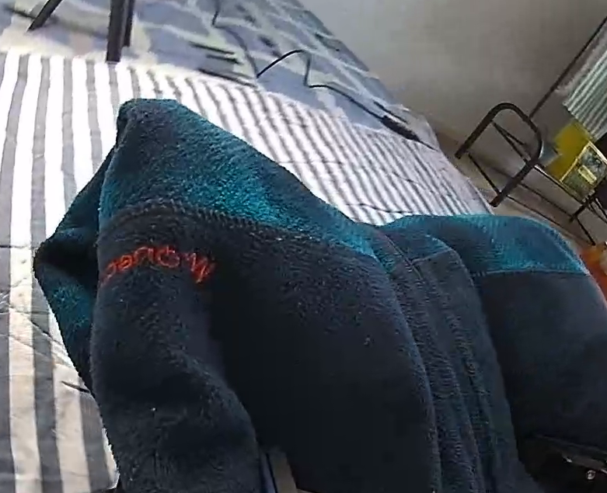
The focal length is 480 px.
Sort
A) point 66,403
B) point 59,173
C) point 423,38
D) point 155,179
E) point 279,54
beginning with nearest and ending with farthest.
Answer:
point 155,179 < point 66,403 < point 59,173 < point 279,54 < point 423,38

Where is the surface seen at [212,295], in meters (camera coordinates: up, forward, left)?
(-0.011, 0.110, 0.021)

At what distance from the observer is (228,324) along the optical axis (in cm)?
11.1

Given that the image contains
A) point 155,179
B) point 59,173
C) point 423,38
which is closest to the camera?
point 155,179

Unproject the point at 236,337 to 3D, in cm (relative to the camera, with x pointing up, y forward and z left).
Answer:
(-2.1, 11.1, 1.6)

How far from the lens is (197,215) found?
4.41 inches

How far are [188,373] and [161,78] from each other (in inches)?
18.29

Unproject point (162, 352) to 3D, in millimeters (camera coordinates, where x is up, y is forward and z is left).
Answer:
(-21, 92, 29)

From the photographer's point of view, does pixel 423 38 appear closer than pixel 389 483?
No

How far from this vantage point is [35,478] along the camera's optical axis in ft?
0.533

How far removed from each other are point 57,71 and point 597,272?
1.795 meters

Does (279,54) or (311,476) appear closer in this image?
(311,476)

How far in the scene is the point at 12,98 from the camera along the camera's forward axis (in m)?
0.335

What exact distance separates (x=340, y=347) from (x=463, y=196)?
25.51 inches

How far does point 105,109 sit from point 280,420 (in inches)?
14.17

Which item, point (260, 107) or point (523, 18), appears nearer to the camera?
point (260, 107)

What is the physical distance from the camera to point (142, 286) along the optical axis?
0.097 m

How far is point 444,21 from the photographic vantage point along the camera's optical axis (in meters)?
1.808

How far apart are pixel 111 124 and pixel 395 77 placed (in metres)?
1.790

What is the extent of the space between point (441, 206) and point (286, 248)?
54.5cm

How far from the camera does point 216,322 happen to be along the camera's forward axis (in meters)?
0.109

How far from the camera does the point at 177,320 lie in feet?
0.318

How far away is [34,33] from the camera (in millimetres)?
450
